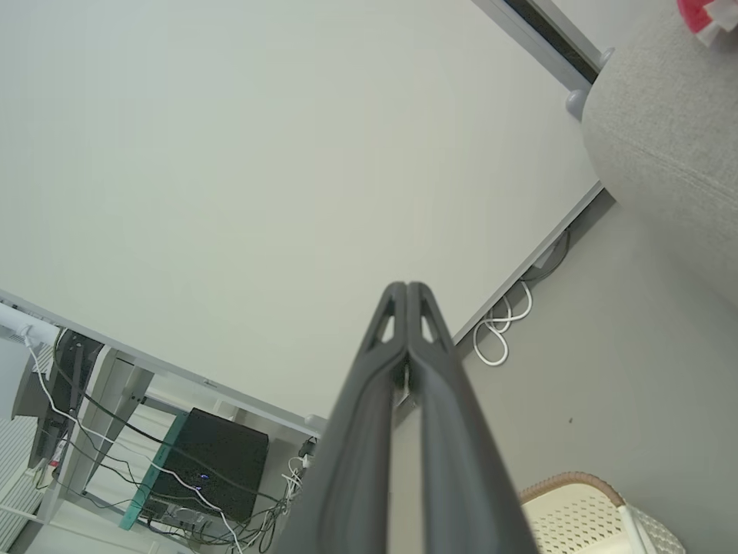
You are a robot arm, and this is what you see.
By my estimate, the surface at (271,138) is 0.669 m from the camera.
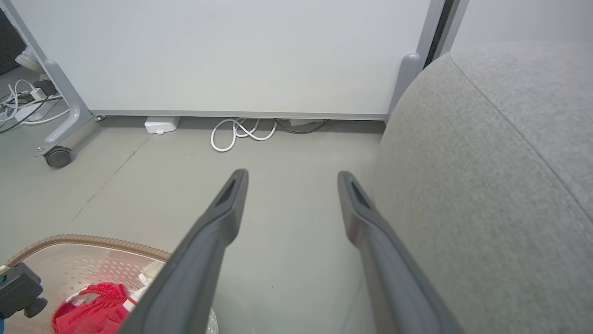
By my estimate, the surface at (58,105) is 0.912 m from the camera.
